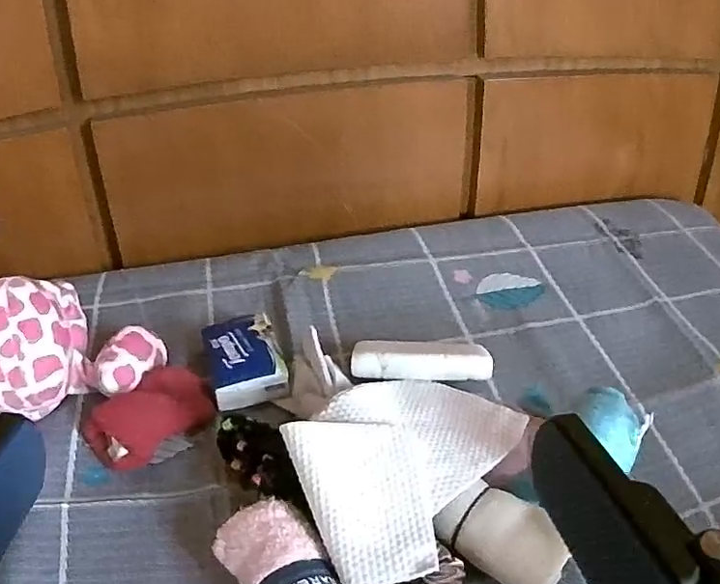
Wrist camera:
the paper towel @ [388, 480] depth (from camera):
0.309 metres
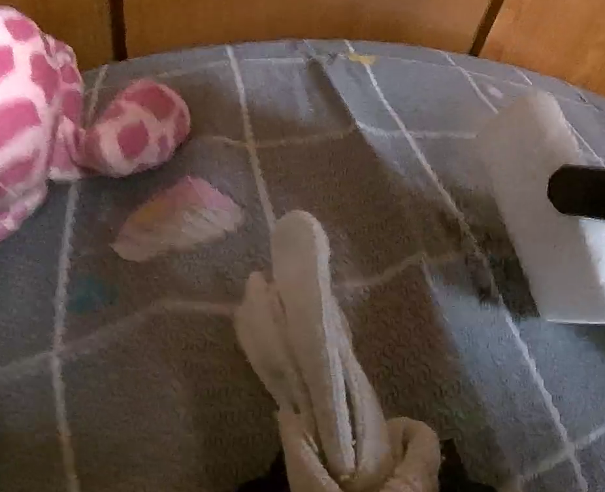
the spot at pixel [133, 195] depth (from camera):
0.189 metres
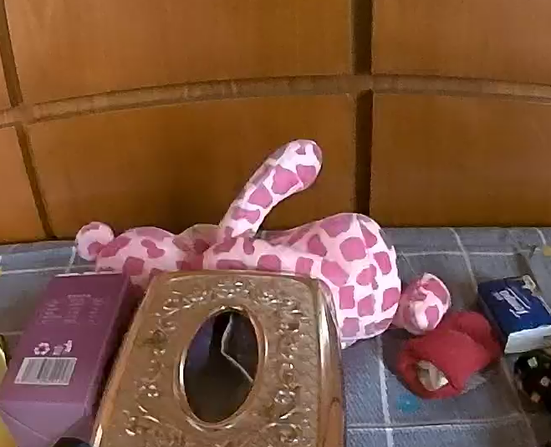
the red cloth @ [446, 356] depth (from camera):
0.347 metres
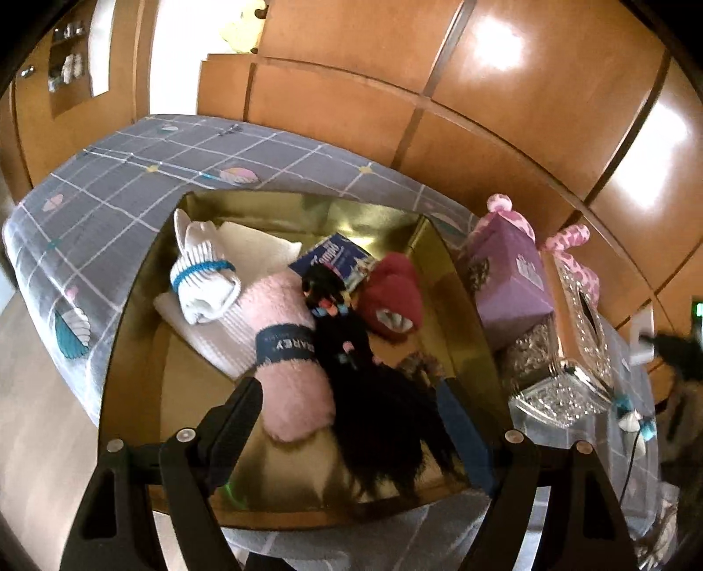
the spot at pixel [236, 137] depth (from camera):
0.423 metres
